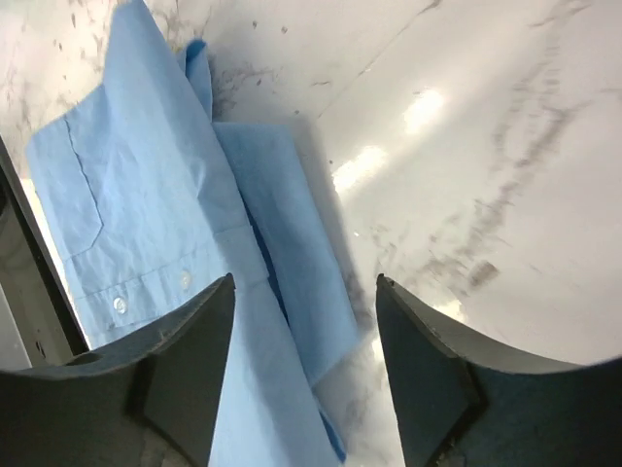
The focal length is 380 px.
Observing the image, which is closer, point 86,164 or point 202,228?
point 202,228

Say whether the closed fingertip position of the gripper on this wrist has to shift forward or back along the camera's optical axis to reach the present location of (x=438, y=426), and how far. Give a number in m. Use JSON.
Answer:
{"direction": "back", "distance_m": 0.068}

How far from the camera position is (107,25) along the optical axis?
0.30 metres

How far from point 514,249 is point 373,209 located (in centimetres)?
6.6

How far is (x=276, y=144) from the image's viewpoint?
204mm

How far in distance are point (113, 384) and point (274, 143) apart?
16.3 centimetres

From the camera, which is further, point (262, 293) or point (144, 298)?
point (144, 298)

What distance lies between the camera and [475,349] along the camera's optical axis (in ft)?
0.26

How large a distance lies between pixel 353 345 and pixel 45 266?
15.92 inches

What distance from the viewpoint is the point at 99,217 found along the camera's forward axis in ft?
0.86

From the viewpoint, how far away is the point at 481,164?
162mm

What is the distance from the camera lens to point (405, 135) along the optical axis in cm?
17.9

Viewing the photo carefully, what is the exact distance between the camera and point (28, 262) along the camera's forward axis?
0.46 m

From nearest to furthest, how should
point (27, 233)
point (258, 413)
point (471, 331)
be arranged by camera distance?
point (471, 331) < point (258, 413) < point (27, 233)

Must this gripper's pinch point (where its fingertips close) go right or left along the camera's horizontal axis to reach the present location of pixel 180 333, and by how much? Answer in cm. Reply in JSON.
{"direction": "left", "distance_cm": 2.9}

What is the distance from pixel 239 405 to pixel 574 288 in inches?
6.27

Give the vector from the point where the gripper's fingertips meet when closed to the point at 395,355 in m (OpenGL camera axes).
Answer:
(0.029, -0.018, 0.028)

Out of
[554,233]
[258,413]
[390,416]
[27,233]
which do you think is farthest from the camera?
[27,233]

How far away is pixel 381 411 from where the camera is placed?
20.7 centimetres

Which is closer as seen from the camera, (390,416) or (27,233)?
(390,416)

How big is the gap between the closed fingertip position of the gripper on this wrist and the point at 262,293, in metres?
0.05

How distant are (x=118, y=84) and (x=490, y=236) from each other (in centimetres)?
20.8

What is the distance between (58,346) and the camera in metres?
0.44

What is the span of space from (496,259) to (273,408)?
0.405 ft

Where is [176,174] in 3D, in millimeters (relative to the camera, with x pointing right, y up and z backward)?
(-68, 31, -194)

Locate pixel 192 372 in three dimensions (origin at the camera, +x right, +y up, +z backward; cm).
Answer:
(-3.0, -3.6, -9.8)

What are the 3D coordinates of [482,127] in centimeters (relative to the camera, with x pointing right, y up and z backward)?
(7.3, 4.5, -16.0)
